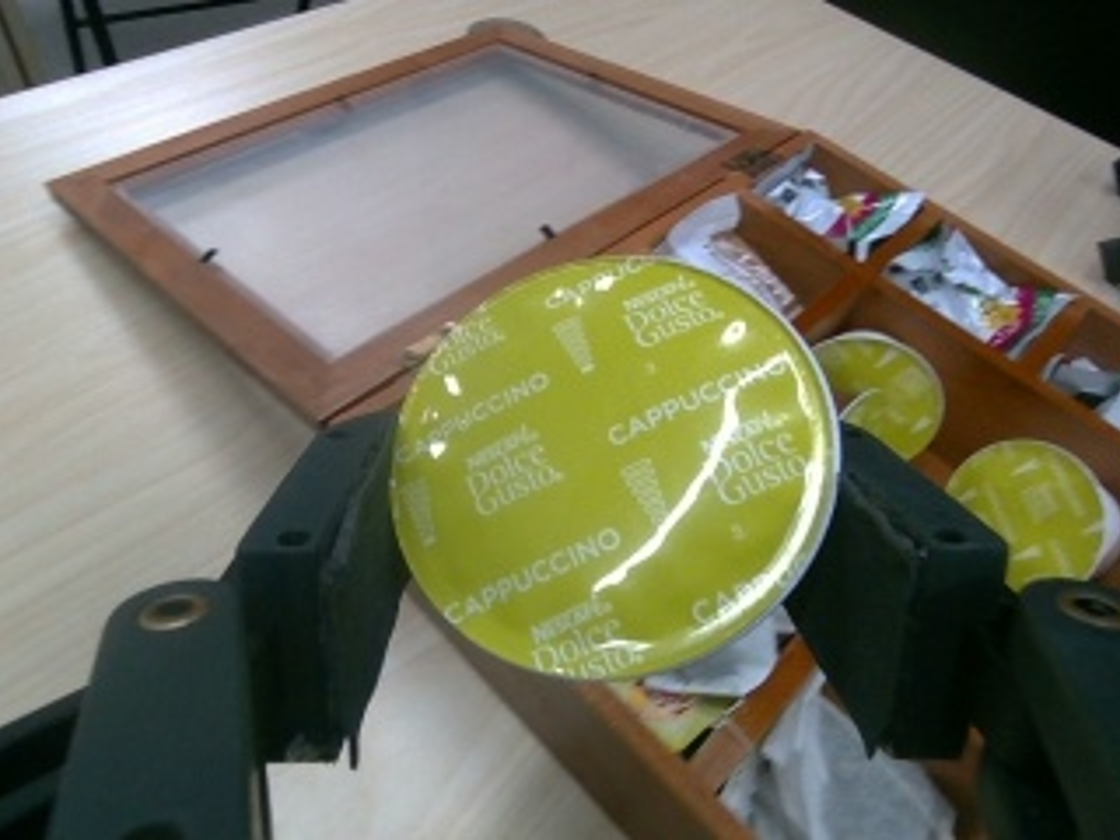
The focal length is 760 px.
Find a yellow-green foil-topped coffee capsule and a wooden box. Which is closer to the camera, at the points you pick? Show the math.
Yellow-green foil-topped coffee capsule: pixel (614, 477), depth: about 8.5 cm
Wooden box: pixel (337, 372), depth: about 22.6 cm
Compare the depths: 8.5 < 22.6
Closer to the camera: yellow-green foil-topped coffee capsule
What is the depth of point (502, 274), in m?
0.26
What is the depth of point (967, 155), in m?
0.45
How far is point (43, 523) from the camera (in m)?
0.23
